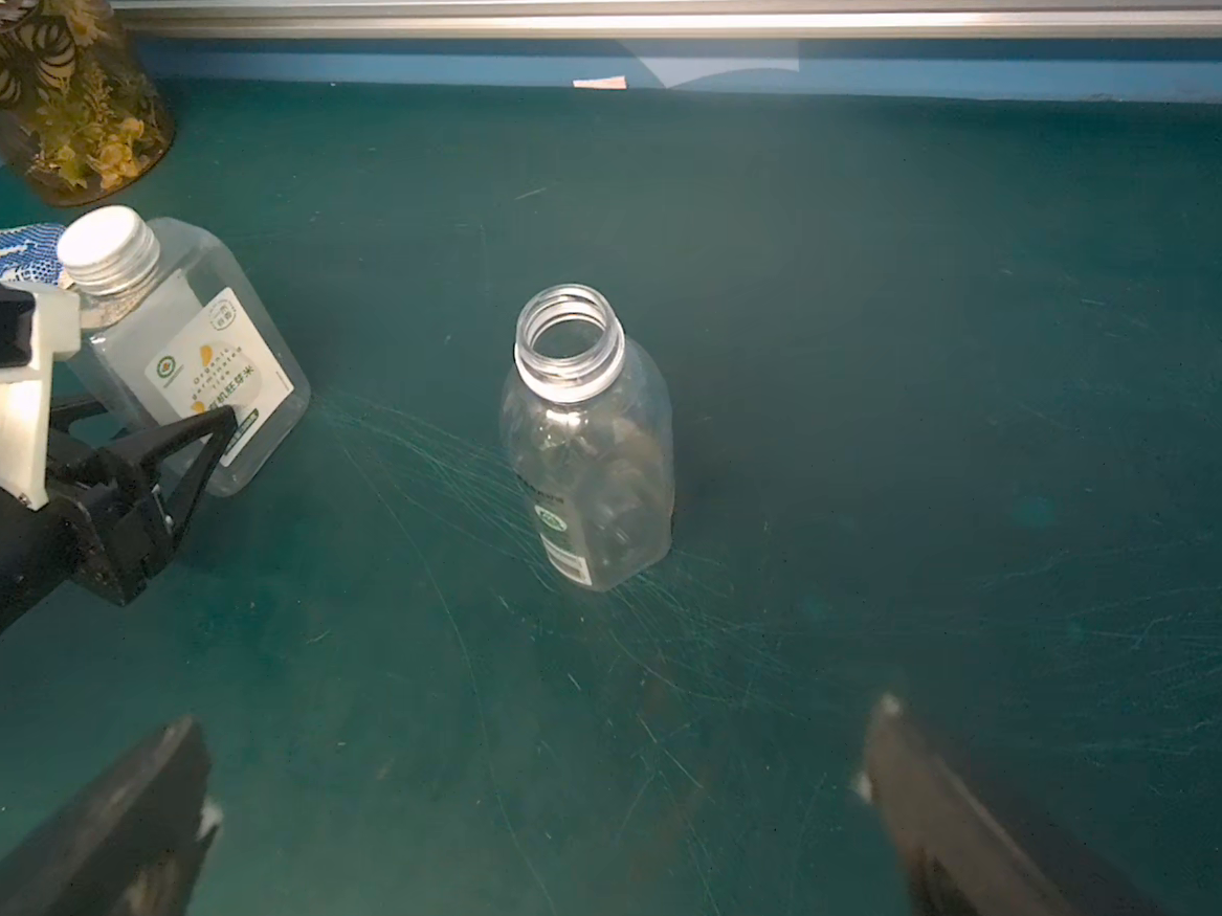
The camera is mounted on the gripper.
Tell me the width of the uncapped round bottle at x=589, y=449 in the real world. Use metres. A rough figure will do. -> 0.07
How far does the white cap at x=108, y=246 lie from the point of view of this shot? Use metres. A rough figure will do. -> 0.34
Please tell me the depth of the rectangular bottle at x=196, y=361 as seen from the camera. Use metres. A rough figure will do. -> 0.38
